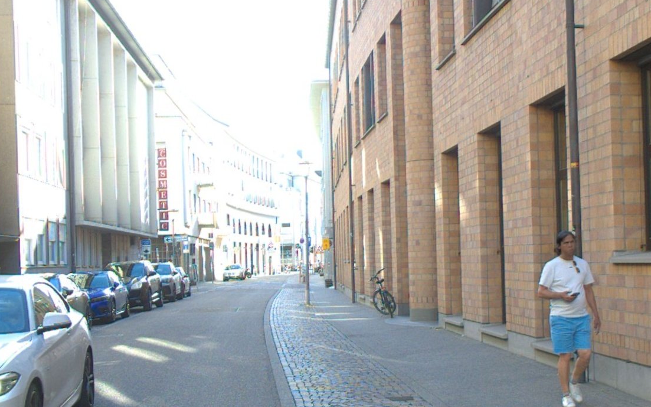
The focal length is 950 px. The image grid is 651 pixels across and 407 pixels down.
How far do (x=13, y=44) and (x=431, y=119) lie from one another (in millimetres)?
14230

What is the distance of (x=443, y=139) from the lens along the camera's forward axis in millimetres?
19477

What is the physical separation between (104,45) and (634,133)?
36.7 m

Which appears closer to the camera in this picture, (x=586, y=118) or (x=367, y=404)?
(x=367, y=404)

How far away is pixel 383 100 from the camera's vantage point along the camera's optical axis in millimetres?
27060

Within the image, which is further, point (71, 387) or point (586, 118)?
point (586, 118)

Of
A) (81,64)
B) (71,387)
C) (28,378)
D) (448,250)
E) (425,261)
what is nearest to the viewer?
(28,378)

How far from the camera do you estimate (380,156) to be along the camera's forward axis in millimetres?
26967

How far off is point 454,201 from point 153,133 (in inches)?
1594

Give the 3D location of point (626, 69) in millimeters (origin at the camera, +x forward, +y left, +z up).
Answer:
(10551, -3325, 1405)

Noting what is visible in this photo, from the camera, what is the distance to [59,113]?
34893 millimetres

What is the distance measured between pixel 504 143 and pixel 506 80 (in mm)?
938

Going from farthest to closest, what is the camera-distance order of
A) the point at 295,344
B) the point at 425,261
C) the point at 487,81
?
1. the point at 425,261
2. the point at 295,344
3. the point at 487,81

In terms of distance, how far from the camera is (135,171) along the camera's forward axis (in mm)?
51003

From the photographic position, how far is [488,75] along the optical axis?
52.0 feet

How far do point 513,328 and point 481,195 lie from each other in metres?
2.64

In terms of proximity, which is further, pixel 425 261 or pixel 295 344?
pixel 425 261

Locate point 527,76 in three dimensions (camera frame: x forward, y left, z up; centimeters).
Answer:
(1371, -289, 173)

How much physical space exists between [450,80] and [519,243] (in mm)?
5359

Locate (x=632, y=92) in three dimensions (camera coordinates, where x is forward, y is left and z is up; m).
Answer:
(10.51, -3.39, 1.16)

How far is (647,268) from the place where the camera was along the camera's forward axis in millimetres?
9706

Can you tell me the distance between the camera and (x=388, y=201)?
26.9 m

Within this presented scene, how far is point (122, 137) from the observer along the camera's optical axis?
47465 mm
